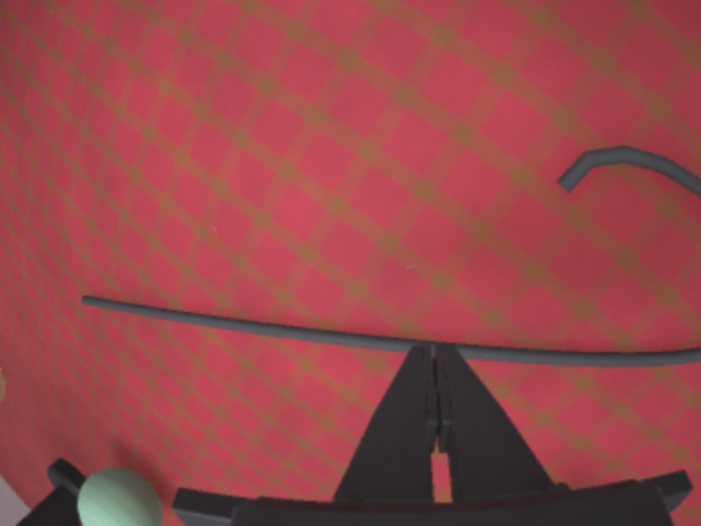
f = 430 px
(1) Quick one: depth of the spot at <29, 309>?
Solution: 10.4 inches.
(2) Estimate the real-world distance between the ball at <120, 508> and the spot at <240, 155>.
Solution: 9.9 inches.
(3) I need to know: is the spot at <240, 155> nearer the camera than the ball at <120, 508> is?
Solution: Yes.
